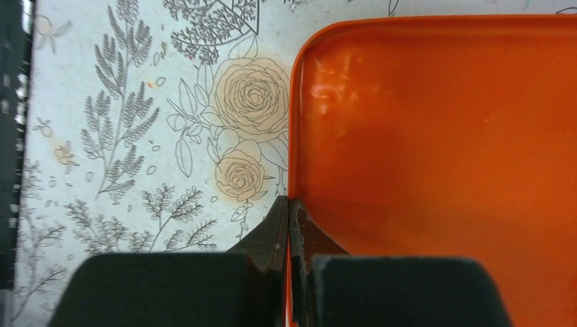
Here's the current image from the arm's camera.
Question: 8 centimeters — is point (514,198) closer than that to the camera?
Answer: no

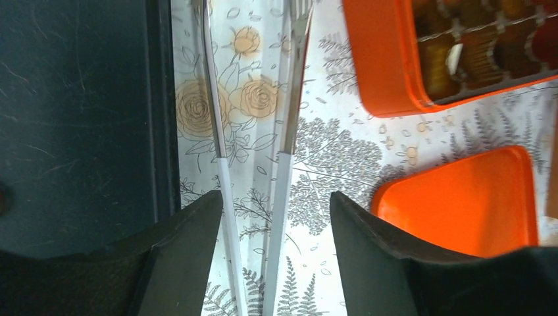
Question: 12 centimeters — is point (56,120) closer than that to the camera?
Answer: no

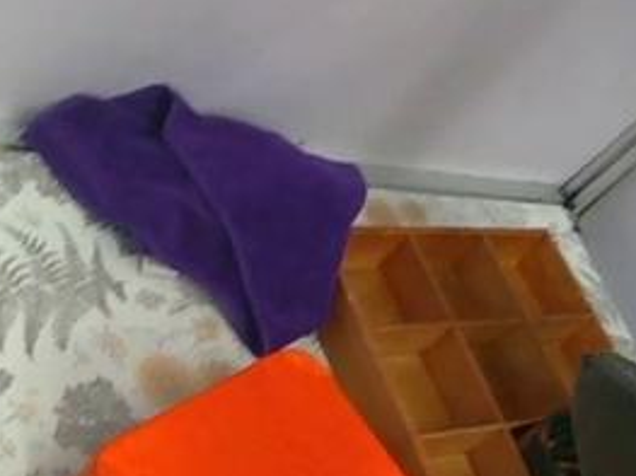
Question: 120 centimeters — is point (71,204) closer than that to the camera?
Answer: yes

